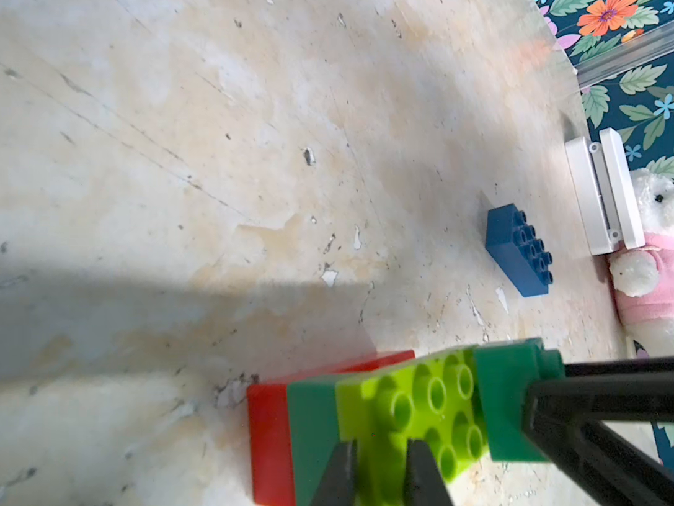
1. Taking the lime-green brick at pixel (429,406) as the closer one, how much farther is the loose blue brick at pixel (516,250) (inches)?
It's 5.8 inches farther away.
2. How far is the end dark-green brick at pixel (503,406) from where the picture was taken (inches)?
It's roughly 4.5 inches from the lens.
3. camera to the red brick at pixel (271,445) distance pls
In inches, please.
Approximately 4.5 inches.
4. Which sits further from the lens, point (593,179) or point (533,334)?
Point (593,179), I'd say.
